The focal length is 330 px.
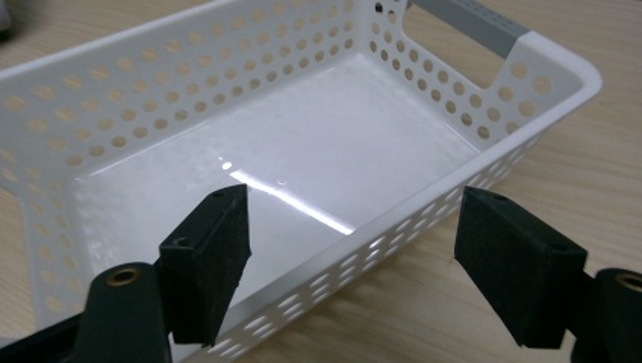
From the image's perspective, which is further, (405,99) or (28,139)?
(405,99)

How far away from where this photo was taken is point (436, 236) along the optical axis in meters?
0.188

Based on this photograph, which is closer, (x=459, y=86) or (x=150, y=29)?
(x=150, y=29)

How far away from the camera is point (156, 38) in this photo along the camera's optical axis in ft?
0.616

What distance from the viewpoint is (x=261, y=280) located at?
0.177 metres

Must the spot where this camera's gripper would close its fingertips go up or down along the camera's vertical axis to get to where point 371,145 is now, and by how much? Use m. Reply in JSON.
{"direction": "up", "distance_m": 0.031}

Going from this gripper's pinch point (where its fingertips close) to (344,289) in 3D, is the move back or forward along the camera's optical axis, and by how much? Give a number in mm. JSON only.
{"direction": "forward", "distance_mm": 61}

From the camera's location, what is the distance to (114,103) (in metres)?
0.199

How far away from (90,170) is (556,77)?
28.2 centimetres

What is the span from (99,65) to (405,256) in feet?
0.656

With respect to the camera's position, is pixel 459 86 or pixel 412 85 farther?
pixel 412 85

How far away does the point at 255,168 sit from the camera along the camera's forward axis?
0.717 feet

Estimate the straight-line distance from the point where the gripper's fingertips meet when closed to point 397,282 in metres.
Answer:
0.084

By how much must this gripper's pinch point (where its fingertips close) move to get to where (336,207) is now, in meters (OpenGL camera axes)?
(0.001, -0.010, -0.089)

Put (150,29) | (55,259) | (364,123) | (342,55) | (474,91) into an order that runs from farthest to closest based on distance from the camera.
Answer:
(342,55) > (364,123) > (474,91) > (150,29) > (55,259)

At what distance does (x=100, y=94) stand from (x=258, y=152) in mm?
98

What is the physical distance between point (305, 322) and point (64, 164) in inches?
6.99

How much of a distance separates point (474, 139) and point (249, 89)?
16.3 centimetres

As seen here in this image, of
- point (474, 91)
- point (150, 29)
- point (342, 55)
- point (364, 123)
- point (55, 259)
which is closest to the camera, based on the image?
point (55, 259)

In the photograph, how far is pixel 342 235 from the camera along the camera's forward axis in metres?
0.191

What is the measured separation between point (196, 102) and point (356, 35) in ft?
0.448

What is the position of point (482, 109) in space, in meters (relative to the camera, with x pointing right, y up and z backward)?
(0.103, 0.046, -0.209)

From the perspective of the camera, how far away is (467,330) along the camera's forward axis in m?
0.160

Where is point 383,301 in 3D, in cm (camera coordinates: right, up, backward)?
(3.3, -6.2, -16.9)

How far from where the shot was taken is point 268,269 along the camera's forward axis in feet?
0.592

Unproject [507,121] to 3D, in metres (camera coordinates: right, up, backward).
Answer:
(0.113, 0.036, -0.198)

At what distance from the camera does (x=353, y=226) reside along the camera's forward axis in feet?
0.637
